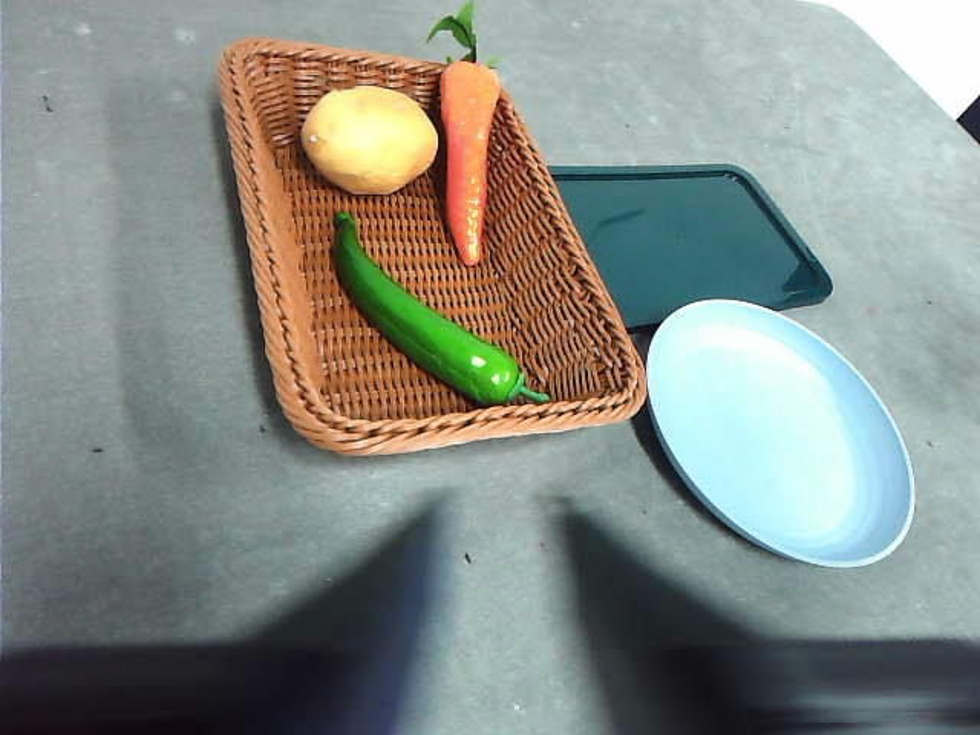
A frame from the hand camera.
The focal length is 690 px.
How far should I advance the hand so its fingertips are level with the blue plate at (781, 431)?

~31.7 cm

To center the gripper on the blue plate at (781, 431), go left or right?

Right

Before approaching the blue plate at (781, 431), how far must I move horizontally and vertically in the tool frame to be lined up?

19.2 cm to the right; 13.5 cm down

